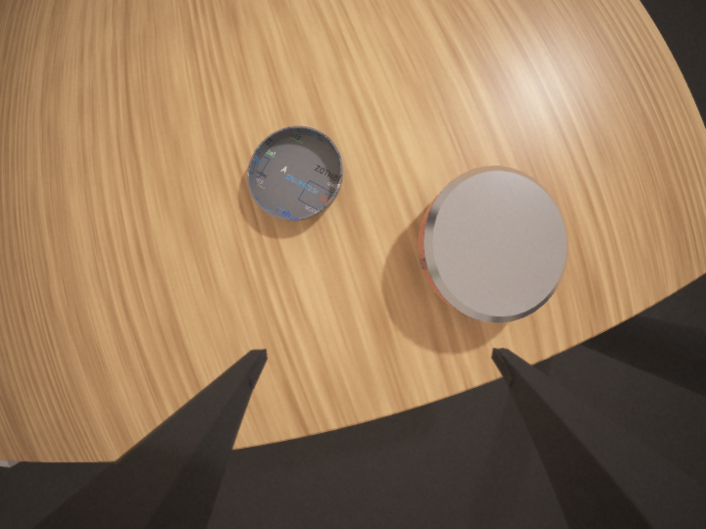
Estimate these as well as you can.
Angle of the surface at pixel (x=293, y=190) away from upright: 90 deg
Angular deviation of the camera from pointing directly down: 4 deg
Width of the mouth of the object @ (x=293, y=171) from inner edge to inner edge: 5.6 centimeters
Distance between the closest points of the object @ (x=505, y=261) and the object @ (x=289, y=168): 5.1 centimeters
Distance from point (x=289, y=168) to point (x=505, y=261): 13.8 centimeters
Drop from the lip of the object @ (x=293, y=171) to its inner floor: 1.1 centimeters
